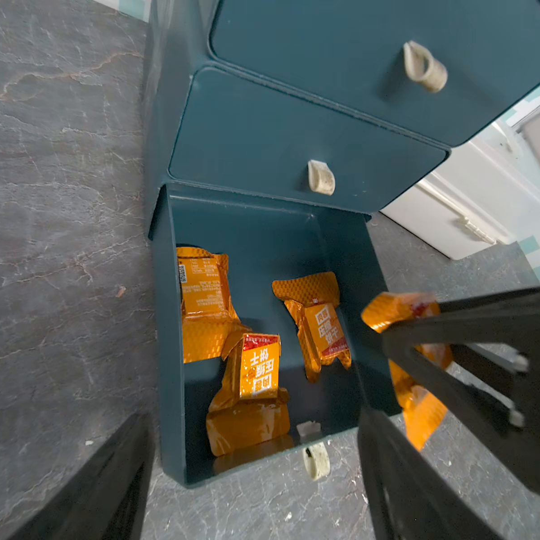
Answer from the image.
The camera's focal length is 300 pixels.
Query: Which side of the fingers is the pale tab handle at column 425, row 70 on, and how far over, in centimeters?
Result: About 8 cm right, I think.
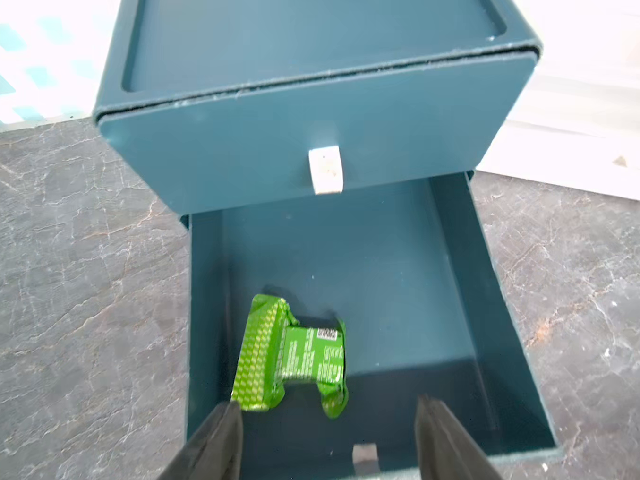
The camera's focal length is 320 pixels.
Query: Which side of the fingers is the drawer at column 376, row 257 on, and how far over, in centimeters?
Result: About 4 cm right, I think.
